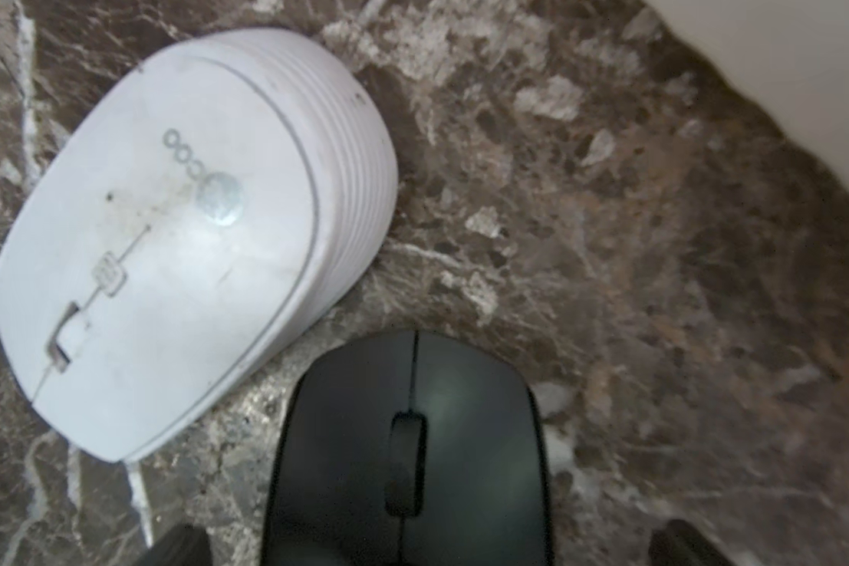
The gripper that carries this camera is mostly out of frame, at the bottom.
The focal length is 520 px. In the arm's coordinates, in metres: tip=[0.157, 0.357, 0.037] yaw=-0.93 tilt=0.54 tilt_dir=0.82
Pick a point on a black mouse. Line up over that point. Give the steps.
Black mouse: at (404, 564)
Where the gripper would land: (424, 555)
Offset right in the picture ≈ -0.003 m
Offset up in the picture ≈ -0.001 m
Picture right, in the arm's axes = (cos(yaw), sin(yaw)) = (cos(-0.93), sin(-0.93)) = (0.598, -0.802)
Picture up, in the arm's axes = (-sin(yaw), cos(yaw)) = (0.802, 0.598)
Move = offset right * picture right + offset up * picture up = -0.003 * (0.598, -0.802) + (-0.001) * (0.802, 0.598) = (-0.003, 0.002) m
Goal = tip + move = (0.157, 0.357) + (-0.003, 0.002) = (0.154, 0.359) m
Length of the move = sqrt((-0.003)^2 + 0.002^2) = 0.004 m
Lined up already (within 0.02 m)? 0.004 < 0.02, so yes
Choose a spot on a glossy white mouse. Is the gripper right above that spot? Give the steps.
Glossy white mouse: at (205, 218)
Where the gripper would land: (424, 555)
Offset right in the picture ≈ -0.041 m
Offset up in the picture ≈ 0.058 m
Picture right, in the arm's axes = (cos(yaw), sin(yaw)) = (cos(-0.93), sin(-0.93)) = (0.598, -0.802)
Picture up, in the arm's axes = (-sin(yaw), cos(yaw)) = (0.802, 0.598)
Move = offset right * picture right + offset up * picture up = -0.041 * (0.598, -0.802) + 0.058 * (0.802, 0.598) = (0.022, 0.068) m
Goal = tip + move = (0.157, 0.357) + (0.022, 0.068) = (0.179, 0.425) m
Length of the move = sqrt(0.022^2 + 0.068^2) = 0.071 m
Lined up (within 0.02 m)? 0.071 >= 0.02, so no
